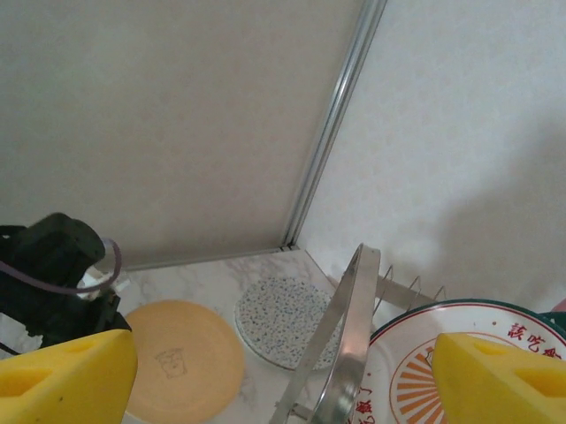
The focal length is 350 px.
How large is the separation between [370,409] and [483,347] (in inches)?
9.61

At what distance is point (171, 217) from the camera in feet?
2.712

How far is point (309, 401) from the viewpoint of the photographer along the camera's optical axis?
62.7 cm

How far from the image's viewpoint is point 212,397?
0.478m

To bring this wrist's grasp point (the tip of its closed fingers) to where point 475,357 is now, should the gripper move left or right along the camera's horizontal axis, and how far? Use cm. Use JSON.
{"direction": "right", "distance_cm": 4.1}

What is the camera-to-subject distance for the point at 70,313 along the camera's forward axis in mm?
408

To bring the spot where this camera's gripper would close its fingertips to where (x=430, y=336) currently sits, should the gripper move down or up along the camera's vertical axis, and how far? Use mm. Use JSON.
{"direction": "down", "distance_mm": 79}

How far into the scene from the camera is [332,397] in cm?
21.3

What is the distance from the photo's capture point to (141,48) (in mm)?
583

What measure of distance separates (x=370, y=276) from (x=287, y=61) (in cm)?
58.3

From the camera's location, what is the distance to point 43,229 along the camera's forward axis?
0.360m

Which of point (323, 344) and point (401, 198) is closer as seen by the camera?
point (323, 344)

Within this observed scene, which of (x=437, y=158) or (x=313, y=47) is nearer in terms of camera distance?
(x=437, y=158)

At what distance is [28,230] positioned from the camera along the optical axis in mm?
367

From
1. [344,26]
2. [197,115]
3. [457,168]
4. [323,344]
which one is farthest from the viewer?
[344,26]

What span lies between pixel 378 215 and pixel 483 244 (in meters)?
0.240

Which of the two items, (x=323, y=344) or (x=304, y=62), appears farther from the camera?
(x=304, y=62)

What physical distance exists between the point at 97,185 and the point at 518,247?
0.757 metres

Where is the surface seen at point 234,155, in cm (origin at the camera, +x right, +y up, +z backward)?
(-11.2, 14.0, -81.3)

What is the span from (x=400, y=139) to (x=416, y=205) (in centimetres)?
14.2

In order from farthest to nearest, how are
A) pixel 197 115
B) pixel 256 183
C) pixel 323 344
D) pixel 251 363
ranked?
pixel 256 183
pixel 197 115
pixel 251 363
pixel 323 344

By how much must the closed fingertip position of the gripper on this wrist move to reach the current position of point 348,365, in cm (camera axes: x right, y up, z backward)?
(4.1, -6.0, -12.8)

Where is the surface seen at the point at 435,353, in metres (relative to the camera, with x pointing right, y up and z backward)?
(0.041, -0.037, -0.093)

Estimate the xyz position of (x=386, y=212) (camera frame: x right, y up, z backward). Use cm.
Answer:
(22.4, 0.5, -75.6)

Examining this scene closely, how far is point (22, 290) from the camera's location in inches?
14.53

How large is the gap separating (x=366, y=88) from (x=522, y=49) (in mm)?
326

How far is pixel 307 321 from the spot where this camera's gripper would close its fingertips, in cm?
70.6
